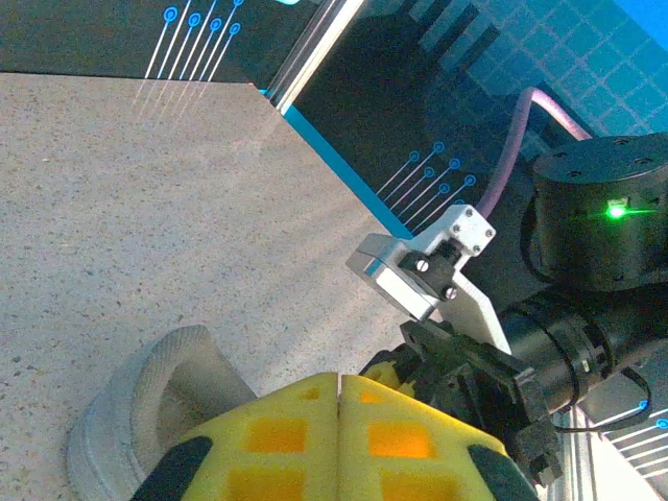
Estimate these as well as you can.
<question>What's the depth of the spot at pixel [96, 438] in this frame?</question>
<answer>about 7.7 inches</answer>
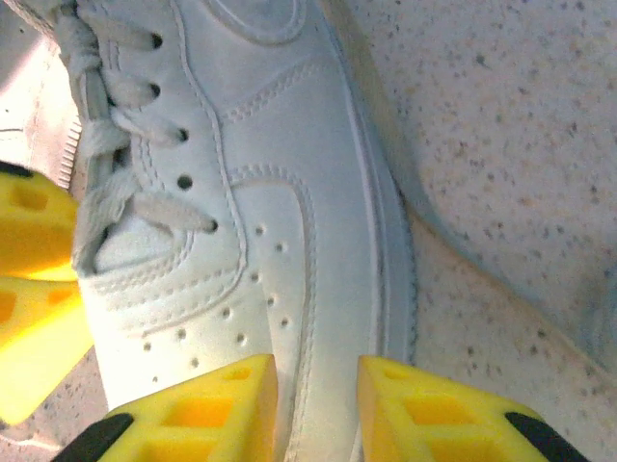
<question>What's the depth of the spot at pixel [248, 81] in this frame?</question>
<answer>about 4.1 inches</answer>
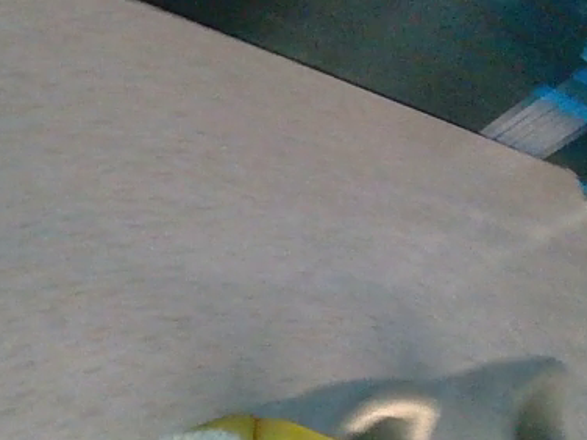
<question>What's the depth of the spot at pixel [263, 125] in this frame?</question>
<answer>about 19.8 inches</answer>
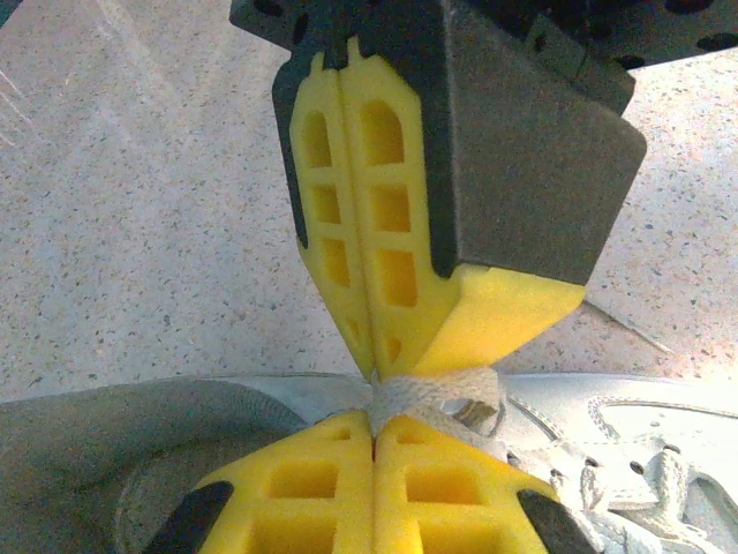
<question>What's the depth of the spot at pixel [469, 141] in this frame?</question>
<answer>about 2.4 inches</answer>
